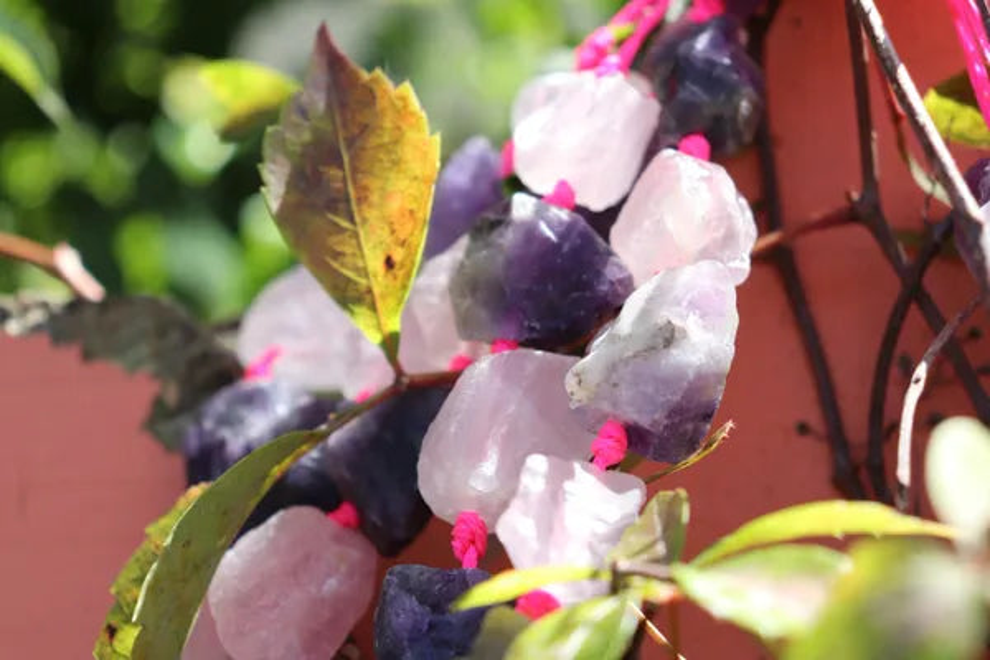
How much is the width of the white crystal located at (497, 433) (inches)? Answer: about 0.7 in
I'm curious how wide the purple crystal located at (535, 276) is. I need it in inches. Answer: about 0.7 in
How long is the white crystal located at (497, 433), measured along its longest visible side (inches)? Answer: about 1.0 in
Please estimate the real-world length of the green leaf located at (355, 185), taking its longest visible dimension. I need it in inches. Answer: about 1.6 in
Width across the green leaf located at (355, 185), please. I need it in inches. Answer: about 0.8 in
